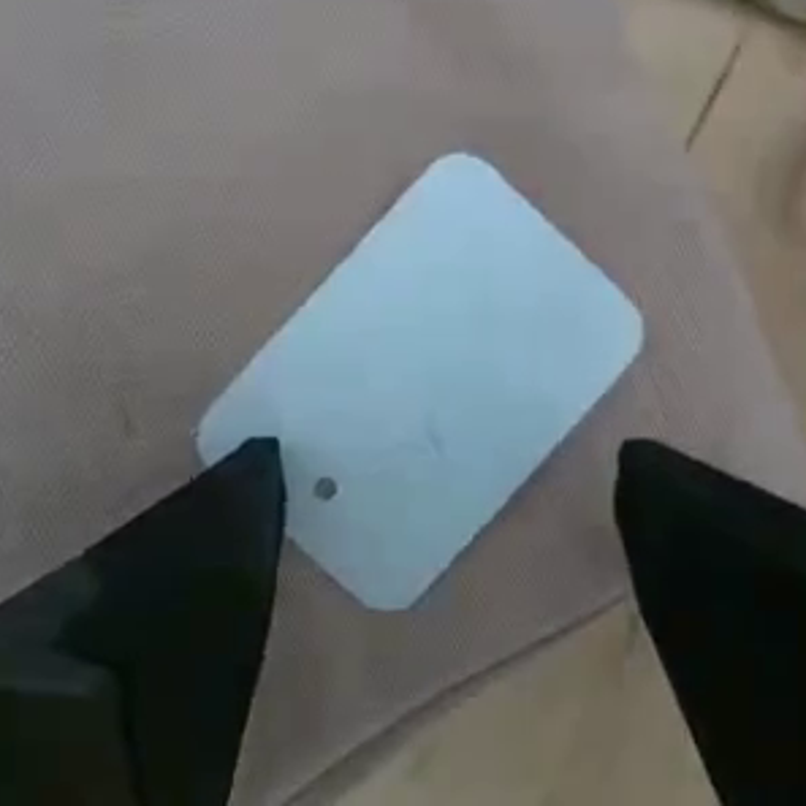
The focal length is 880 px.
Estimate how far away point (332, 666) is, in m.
0.115
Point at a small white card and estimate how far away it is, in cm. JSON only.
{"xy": [457, 343], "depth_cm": 12.2}
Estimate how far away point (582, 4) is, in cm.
11.9
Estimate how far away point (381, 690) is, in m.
0.117
